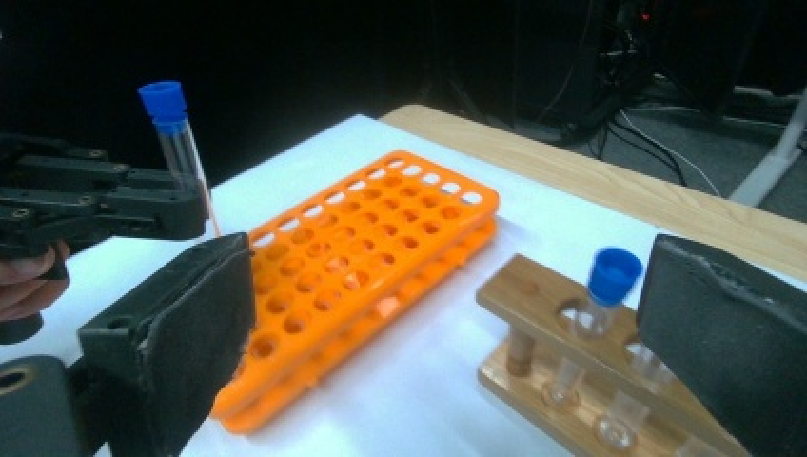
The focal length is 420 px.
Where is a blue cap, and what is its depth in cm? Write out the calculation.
Pixel: (617, 269)
Opposite edges: (596, 300), (626, 251)
Size in pixels = √((626 - 596)² + (300 - 251)²) = 57 px
Physical size ≈ 2.1 cm
Distance = focal length × physical size / size in pixels = 420 × 2.1 / 57 = 15.5 cm
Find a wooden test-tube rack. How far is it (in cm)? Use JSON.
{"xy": [528, 294], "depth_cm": 19.4}
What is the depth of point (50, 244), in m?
0.18
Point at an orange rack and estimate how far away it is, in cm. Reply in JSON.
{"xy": [356, 252], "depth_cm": 29.5}
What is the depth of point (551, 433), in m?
0.22
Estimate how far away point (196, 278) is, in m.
0.07
